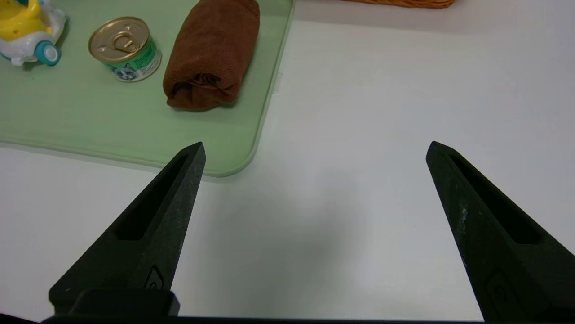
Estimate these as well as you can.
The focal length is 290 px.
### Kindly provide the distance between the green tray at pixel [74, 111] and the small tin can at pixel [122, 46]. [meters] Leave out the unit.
0.090

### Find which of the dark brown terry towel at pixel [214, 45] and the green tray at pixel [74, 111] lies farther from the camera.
green tray

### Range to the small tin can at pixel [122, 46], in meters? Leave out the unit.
0.310

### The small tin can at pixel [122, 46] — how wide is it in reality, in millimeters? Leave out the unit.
57

